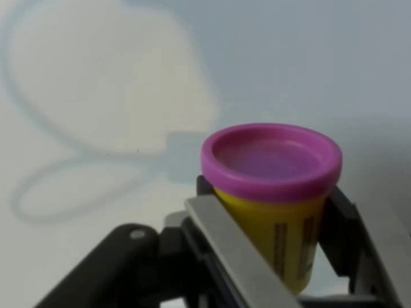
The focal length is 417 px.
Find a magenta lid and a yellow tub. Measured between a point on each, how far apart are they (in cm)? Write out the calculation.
Magenta lid: at (272, 164), depth ≈ 14.3 cm
Yellow tub: at (282, 220), depth ≈ 12.9 cm
Offset across the image ≈ 1.7 cm
Depth offset = 14.3 − 12.9 = 1.4 cm
Total distance = √(offset across the image² + depth offset²) = √(1.7² + 1.4²) = 2.2 cm
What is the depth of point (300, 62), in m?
0.194
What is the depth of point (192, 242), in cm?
11.6
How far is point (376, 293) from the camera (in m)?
0.104
